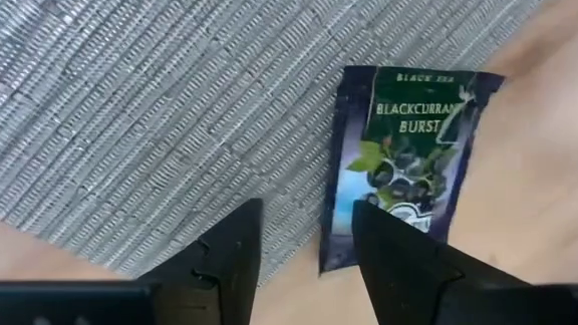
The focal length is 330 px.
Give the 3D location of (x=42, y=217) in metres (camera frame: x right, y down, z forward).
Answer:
(-0.065, 0.014, 0.084)

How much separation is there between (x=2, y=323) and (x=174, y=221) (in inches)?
2.45

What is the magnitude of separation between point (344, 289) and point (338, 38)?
9.7 centimetres

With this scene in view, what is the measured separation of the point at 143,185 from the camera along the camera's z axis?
8.9 centimetres

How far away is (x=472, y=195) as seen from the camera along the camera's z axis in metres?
0.14

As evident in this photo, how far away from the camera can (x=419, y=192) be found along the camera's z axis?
119 millimetres

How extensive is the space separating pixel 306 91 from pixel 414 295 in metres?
0.06

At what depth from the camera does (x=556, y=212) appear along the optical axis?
0.535 ft

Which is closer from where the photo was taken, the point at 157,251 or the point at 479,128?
the point at 157,251

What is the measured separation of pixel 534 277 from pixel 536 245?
0.085 feet

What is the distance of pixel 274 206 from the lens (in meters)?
0.11

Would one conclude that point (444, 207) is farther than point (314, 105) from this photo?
Yes

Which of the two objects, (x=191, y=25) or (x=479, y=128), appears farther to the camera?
(x=479, y=128)

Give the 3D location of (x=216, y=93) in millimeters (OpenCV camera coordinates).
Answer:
(-19, -18, 86)

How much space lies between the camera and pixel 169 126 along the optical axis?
0.281 feet

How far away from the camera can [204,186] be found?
0.313 ft

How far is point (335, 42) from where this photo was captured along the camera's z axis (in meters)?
0.09
